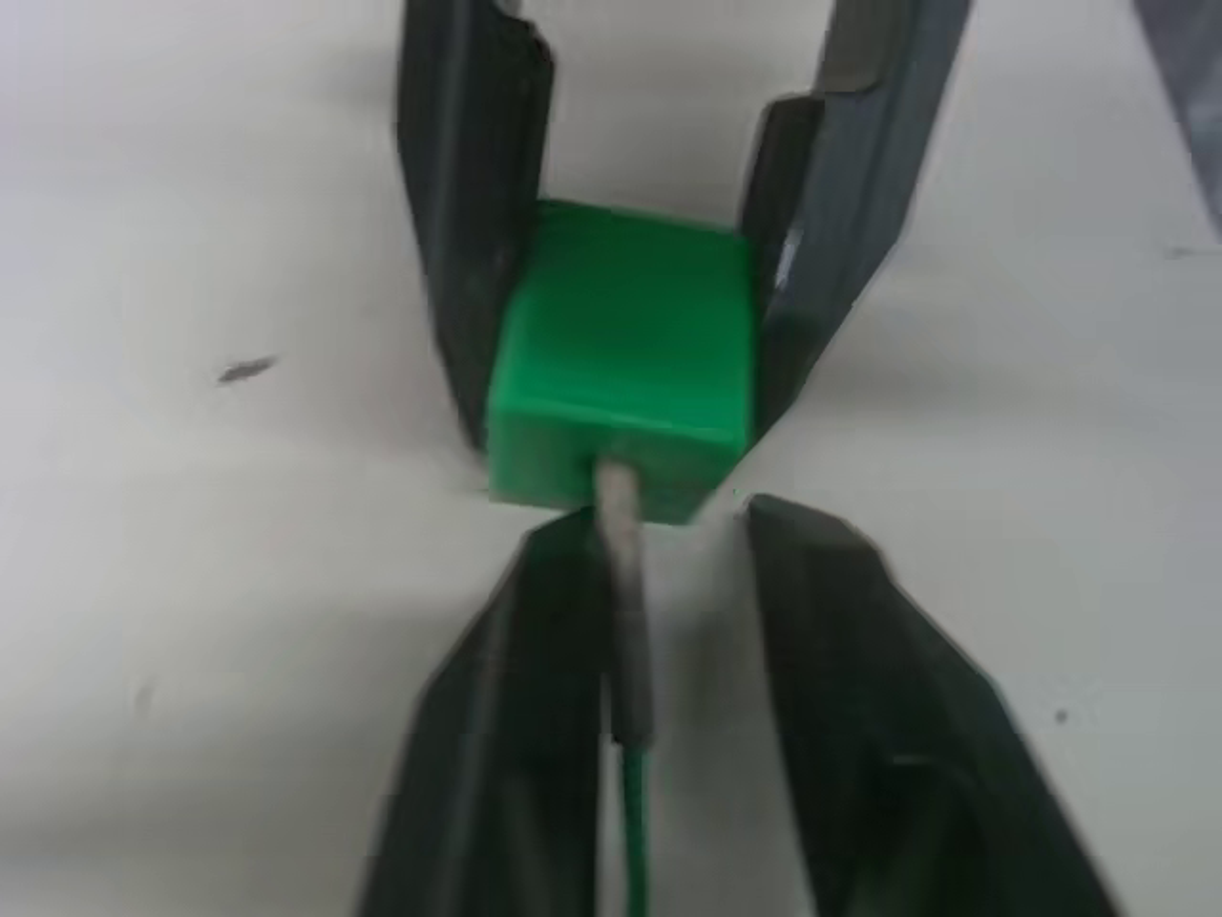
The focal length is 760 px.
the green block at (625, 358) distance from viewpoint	8.4 cm
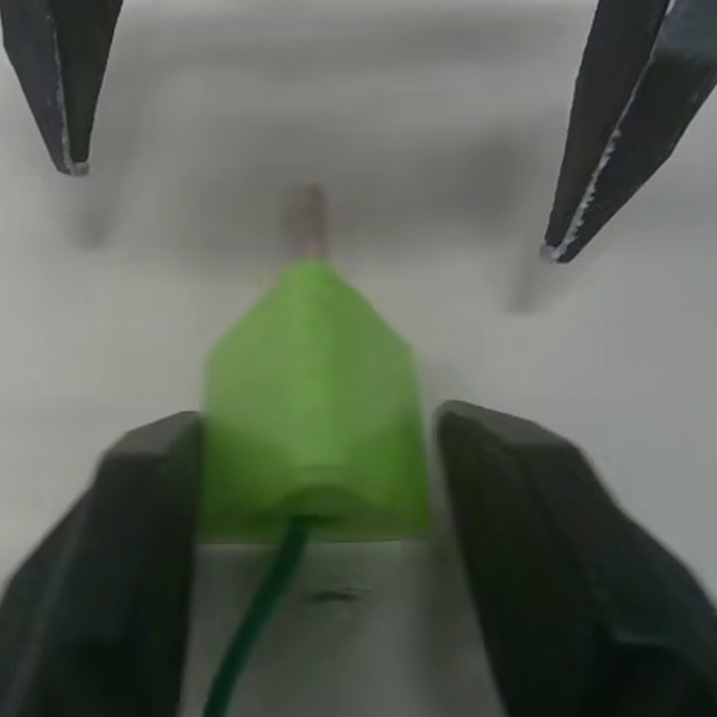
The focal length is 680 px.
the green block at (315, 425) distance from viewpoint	8.1 cm
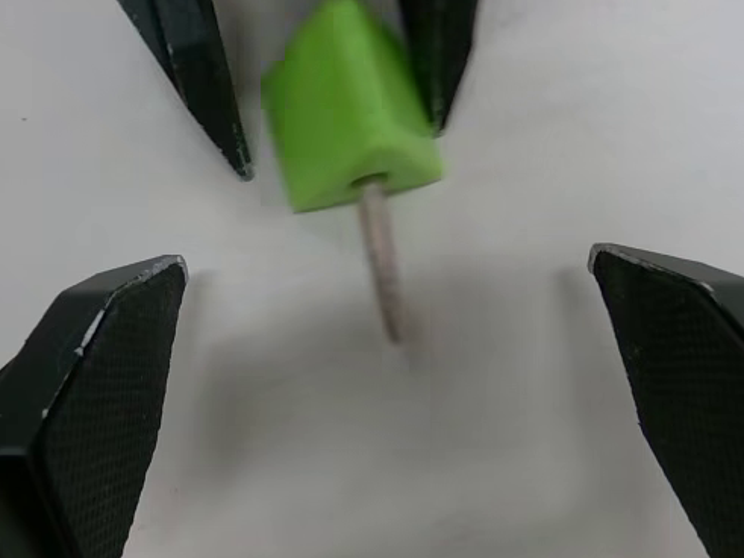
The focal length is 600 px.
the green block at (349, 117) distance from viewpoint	10.0 cm
